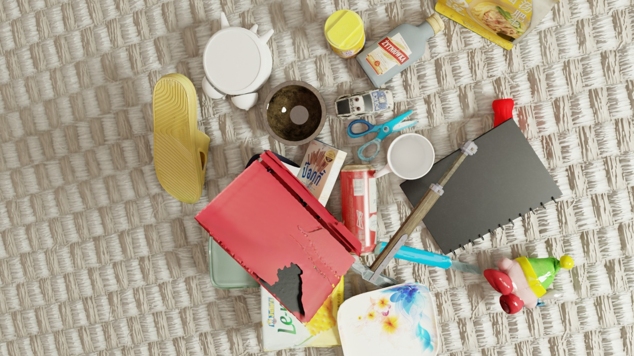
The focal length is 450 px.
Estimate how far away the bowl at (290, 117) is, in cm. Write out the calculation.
Endpoints: (294, 80), (294, 145)
Physical size ≈ 12.6 cm
Apparent size = 145 − 80 = 65 px
Depth = focal length × physical size / apparent size = 450 × 12.6 / 65 = 87.2 cm
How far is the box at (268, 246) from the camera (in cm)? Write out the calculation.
Endpoints: (223, 189), (330, 296)
Physical size ≈ 23.0 cm
Apparent size = √((330 − 223)² + (296 − 189)²) = 151 px
Depth = focal length × physical size / apparent size = 450 × 23.0 / 151 = 68.5 cm
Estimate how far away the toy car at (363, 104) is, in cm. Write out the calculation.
Endpoints: (335, 109), (393, 98)
Physical size ≈ 11.2 cm
Apparent size = √((393 − 335)² + (109 − 98)²) = 59 px
Depth = focal length × physical size / apparent size = 450 × 11.2 / 59 = 85.4 cm
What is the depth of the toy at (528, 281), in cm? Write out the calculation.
Endpoints: (487, 269), (568, 269)
Physical size ≈ 14.7 cm
Apparent size = 568 − 487 = 81 px
Depth = focal length × physical size / apparent size = 450 × 14.7 / 81 = 81.7 cm
